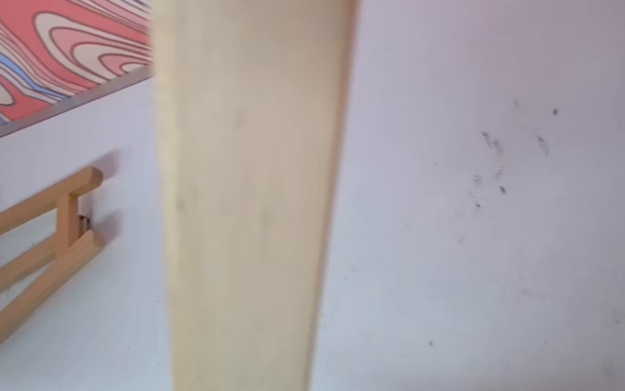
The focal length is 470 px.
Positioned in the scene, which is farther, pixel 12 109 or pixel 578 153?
pixel 12 109

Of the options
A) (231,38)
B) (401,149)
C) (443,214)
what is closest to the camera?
(231,38)

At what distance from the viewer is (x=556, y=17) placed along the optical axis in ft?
1.10

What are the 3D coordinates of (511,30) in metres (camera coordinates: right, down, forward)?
(0.137, -0.110, 0.346)

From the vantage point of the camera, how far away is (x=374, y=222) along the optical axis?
34.4 cm

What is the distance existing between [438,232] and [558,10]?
16.4cm

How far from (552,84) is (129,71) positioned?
18.07 inches

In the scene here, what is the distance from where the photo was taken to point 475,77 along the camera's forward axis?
1.135ft

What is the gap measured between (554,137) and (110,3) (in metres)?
0.42

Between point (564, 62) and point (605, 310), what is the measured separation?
14.4 centimetres

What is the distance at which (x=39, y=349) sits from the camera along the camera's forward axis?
0.45 metres

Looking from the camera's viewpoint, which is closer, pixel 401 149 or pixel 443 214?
pixel 443 214

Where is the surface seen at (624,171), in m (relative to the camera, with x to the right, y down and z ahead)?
(0.171, -0.015, 0.292)

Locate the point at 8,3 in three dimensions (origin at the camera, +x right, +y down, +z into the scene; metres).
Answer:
(-0.336, -0.196, 0.456)

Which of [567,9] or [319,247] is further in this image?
[567,9]

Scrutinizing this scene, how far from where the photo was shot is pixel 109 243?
451 millimetres

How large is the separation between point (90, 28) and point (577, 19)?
0.46 m

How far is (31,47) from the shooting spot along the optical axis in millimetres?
516

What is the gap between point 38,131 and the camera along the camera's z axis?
0.58 metres

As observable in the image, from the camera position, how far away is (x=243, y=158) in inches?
1.63

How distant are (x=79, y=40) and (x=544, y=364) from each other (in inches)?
20.64

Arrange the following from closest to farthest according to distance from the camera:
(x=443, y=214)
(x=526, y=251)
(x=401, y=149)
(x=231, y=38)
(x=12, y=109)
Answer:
(x=231, y=38) → (x=526, y=251) → (x=443, y=214) → (x=401, y=149) → (x=12, y=109)

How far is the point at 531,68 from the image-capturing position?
331 mm
